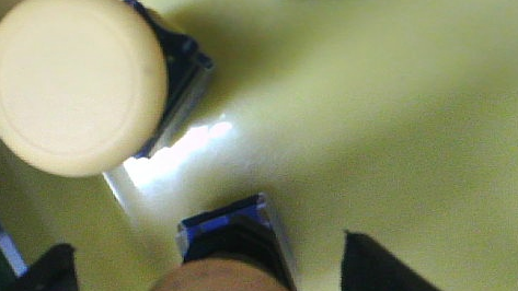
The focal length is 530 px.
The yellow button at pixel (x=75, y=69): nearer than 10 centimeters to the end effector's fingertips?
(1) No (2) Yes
2
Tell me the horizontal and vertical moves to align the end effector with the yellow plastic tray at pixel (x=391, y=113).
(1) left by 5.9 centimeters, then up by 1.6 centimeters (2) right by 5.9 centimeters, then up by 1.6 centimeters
2
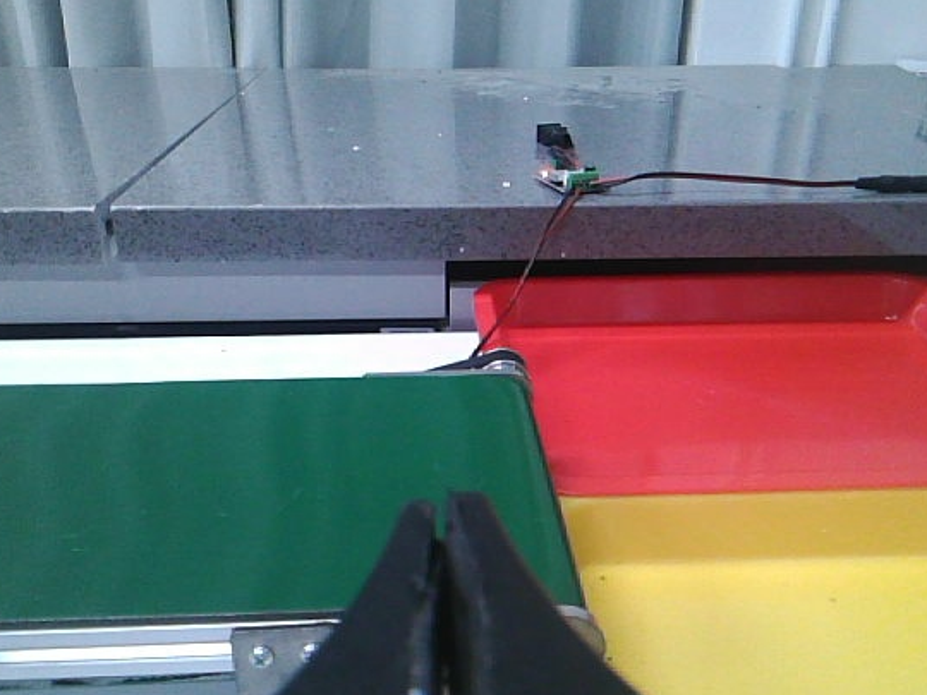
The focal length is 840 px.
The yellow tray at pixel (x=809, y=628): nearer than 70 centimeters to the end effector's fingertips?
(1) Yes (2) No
1
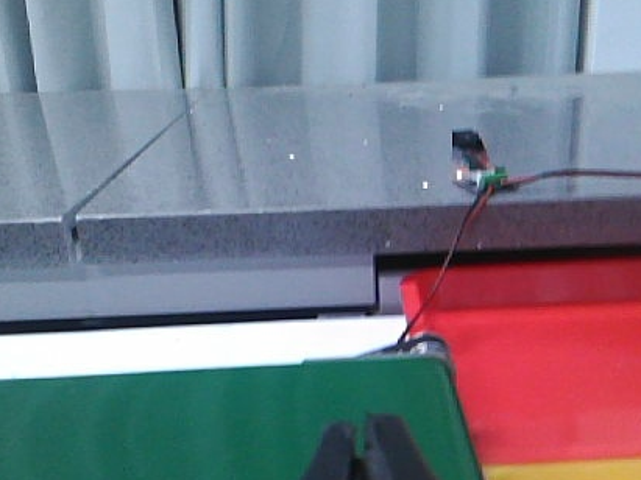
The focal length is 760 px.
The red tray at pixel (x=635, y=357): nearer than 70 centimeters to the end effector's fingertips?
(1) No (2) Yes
2
